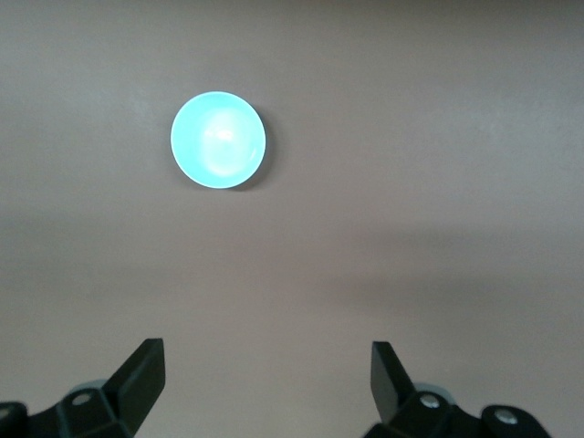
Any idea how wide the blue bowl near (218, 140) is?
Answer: 4.7 in
